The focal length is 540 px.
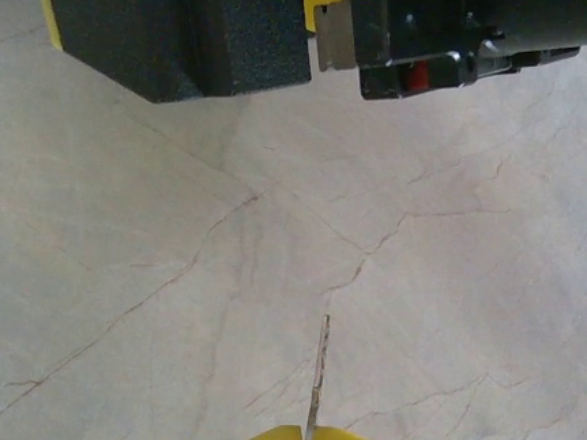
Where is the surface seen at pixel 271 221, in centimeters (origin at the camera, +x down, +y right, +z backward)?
(0.1, -0.8, -20.2)

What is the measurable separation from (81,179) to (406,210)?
0.476 ft

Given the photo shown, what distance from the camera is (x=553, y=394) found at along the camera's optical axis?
0.905ft

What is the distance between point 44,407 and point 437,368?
15.9cm

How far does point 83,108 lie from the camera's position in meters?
0.173

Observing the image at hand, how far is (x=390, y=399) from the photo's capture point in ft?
0.685

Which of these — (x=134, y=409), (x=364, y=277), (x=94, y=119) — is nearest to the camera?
(x=134, y=409)

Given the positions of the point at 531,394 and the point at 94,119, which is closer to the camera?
the point at 94,119

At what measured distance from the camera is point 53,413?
0.140 m

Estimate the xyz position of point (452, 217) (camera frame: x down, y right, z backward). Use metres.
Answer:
(-0.001, 0.081, -0.270)

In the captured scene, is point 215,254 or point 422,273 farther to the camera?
point 422,273

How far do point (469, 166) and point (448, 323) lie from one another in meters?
0.094

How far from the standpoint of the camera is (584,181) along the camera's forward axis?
0.375 metres

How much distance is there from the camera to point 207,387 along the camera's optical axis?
167 mm

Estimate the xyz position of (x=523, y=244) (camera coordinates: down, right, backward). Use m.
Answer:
(0.014, 0.132, -0.302)

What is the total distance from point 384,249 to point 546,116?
0.686ft

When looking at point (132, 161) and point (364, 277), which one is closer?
point (132, 161)

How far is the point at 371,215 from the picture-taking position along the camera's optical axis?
235 mm

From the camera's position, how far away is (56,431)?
0.139 m

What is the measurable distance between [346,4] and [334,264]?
0.485ft

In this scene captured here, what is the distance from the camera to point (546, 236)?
32.1 centimetres

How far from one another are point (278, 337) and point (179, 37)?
4.84 inches

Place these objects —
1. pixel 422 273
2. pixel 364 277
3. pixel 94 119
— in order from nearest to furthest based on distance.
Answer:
1. pixel 94 119
2. pixel 364 277
3. pixel 422 273
